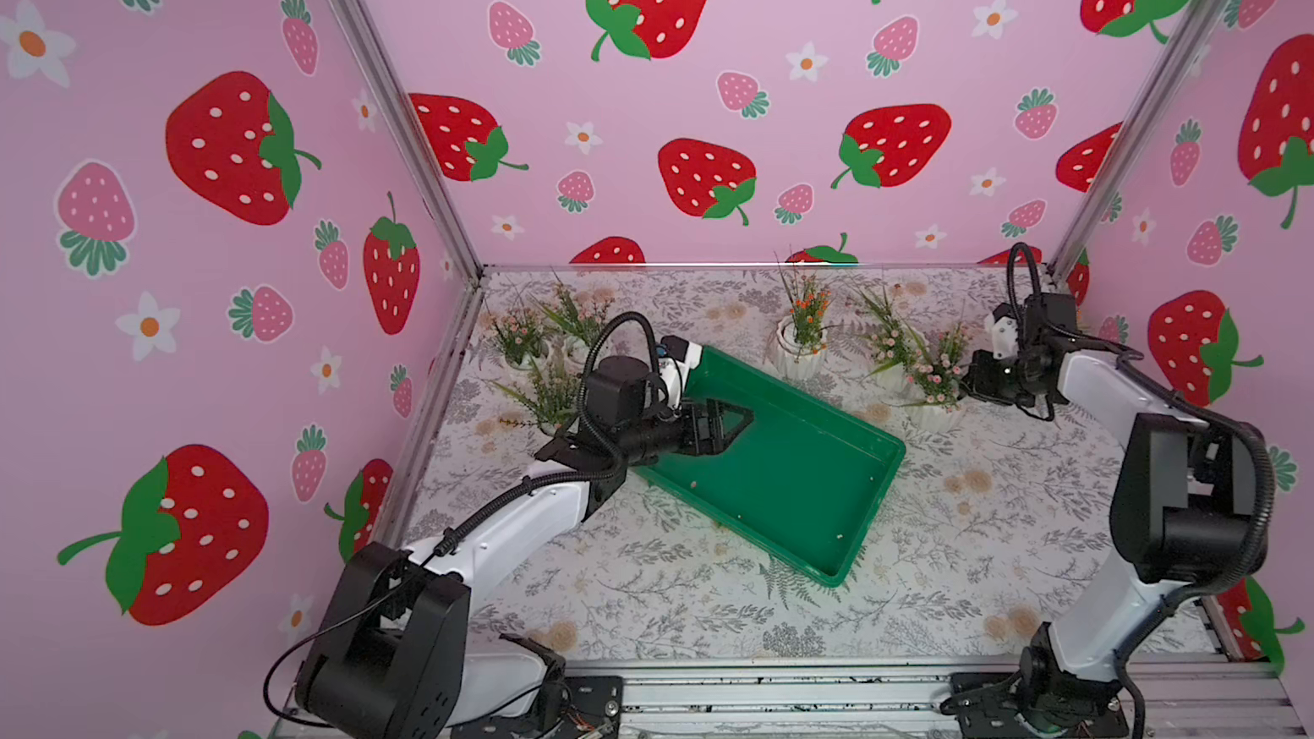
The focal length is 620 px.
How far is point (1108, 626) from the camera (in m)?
0.580
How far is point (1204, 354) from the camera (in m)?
0.895
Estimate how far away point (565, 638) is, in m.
0.812
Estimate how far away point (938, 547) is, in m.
0.886
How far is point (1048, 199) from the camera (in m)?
1.154
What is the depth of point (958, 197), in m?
1.155
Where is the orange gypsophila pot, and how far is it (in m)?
(801, 338), 1.043 m
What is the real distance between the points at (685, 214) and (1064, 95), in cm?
67.2
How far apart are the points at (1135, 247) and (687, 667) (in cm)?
96.5
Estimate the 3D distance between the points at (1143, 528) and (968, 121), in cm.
74.1
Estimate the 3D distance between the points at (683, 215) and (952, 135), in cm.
49.8
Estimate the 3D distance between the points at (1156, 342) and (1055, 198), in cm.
31.7
